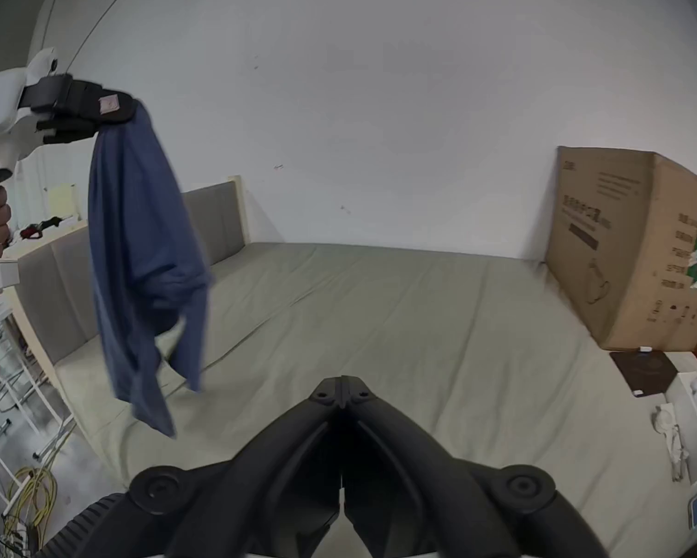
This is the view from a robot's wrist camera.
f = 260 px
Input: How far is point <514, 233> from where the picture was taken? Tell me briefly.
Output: Maybe 97.2 cm.
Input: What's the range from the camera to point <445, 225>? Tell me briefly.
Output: 106.2 cm, roughly.
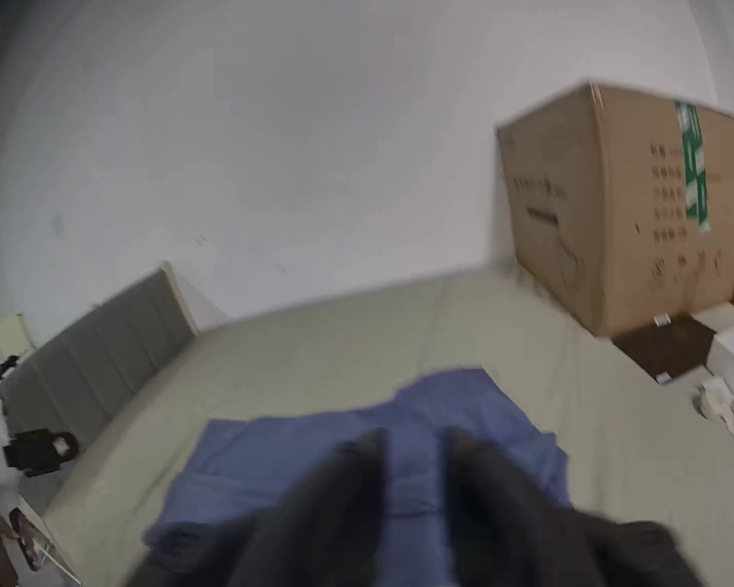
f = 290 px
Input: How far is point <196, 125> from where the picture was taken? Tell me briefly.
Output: Maybe 98.0 cm.
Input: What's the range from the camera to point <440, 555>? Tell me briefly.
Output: 22.5 cm, roughly.
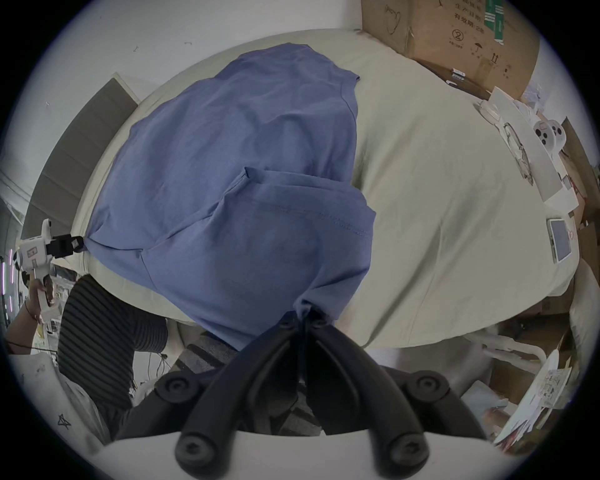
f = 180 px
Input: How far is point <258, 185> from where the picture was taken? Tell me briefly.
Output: Maybe 15.2 cm.
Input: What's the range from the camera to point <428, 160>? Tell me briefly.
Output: 14.2 cm, roughly.
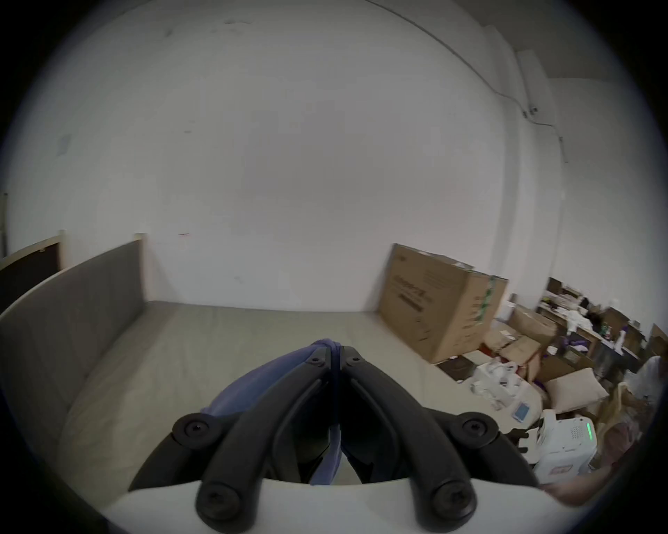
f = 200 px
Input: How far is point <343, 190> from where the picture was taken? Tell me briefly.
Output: Maybe 106.2 cm.
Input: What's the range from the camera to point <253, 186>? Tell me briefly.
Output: 89.6 cm, roughly.
